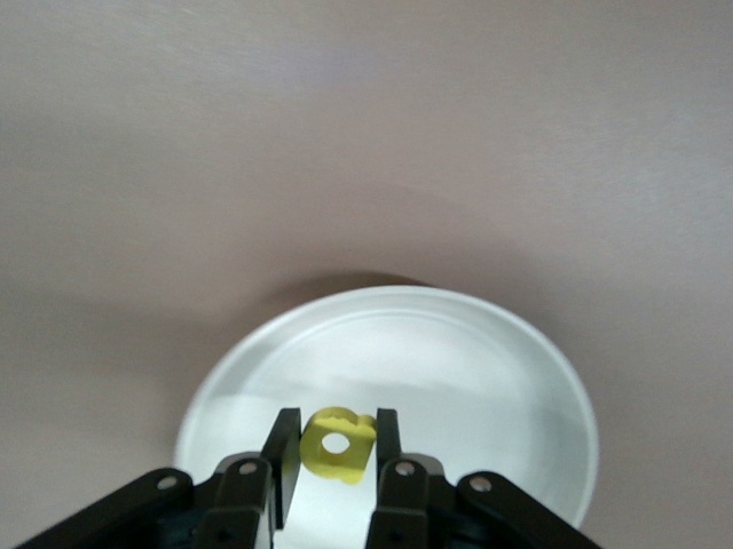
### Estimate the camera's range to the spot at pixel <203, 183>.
19.2 cm

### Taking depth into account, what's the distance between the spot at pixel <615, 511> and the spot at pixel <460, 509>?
20.6 cm

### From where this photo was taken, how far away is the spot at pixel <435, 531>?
10.6 cm

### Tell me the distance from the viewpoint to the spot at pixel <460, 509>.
10.7 cm

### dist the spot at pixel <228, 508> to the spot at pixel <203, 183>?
13.8 cm

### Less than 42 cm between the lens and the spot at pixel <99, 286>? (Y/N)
Y

